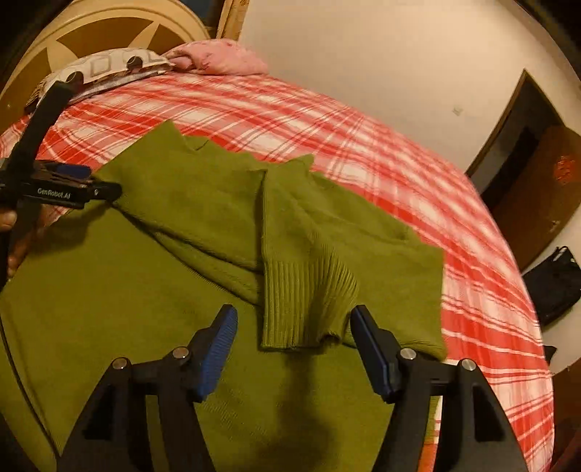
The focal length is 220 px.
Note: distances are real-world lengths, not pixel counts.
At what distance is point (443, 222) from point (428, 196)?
84 millimetres

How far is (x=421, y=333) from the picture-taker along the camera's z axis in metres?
0.158

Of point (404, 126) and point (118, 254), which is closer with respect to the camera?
point (118, 254)

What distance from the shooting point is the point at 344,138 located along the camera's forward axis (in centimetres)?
48.2

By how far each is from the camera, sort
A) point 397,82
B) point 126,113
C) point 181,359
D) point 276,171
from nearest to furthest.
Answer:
point 181,359, point 276,171, point 126,113, point 397,82

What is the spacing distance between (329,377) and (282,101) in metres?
0.697

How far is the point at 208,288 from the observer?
0.498 feet

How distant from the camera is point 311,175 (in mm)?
287

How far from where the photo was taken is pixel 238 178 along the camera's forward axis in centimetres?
22.1

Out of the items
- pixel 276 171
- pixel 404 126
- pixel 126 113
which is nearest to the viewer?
pixel 276 171

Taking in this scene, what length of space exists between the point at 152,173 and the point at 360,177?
309 millimetres

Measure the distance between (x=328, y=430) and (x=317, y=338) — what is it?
66 millimetres

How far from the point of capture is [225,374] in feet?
0.380

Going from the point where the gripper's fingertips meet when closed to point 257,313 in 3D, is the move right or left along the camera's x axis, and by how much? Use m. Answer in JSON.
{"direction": "left", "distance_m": 0.026}

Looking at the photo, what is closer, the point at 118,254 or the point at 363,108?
the point at 118,254

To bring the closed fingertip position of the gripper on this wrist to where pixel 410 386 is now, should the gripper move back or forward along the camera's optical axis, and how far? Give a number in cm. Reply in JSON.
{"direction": "back", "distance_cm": 7.7}

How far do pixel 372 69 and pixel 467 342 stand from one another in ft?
6.662

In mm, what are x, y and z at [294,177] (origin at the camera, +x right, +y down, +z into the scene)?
(1, -83, 248)

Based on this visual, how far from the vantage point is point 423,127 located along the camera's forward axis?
1.536 meters

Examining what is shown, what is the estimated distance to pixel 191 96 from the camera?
0.423 metres

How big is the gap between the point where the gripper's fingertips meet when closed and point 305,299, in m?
0.021

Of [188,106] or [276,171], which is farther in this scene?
[188,106]

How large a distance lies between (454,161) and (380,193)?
2.088 m

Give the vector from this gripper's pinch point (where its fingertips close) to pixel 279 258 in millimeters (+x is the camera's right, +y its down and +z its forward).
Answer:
(-12, -30, 34)

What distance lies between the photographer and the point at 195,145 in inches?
10.21

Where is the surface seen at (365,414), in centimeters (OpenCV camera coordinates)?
(5.0, 11.6, 11.8)

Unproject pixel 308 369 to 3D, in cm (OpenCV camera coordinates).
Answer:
(1.0, 8.1, 13.4)
